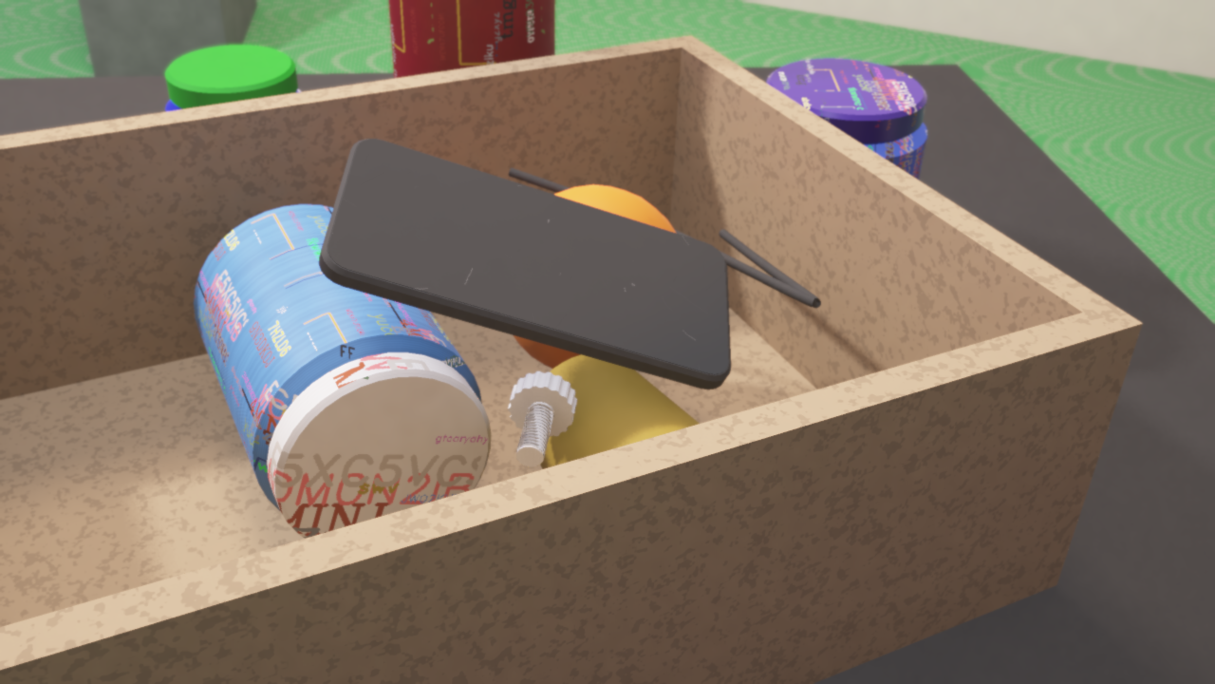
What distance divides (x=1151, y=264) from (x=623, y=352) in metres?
0.398

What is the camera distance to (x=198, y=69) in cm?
59.3

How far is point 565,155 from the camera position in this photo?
60.5 cm

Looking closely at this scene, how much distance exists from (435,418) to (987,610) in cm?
21.8

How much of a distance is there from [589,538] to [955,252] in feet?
0.669

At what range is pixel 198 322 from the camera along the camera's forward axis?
507mm

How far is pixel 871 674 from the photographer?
1.388ft

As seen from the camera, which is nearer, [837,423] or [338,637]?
[338,637]

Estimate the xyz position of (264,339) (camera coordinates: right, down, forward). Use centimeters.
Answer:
(-12.7, -0.1, 44.4)

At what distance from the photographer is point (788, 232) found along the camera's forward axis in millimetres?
553

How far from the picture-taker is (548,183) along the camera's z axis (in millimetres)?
547

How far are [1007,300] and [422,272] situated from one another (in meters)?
0.209

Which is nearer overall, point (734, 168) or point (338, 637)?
point (338, 637)

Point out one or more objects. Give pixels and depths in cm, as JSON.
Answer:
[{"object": "phone", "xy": [529, 264], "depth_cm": 43.1}, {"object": "jar", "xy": [334, 381], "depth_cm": 41.5}]

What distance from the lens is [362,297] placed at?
1.479 ft

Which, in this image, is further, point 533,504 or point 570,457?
point 570,457

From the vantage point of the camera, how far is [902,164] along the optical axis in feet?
1.854

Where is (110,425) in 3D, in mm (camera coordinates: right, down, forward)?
(-217, 36, 523)
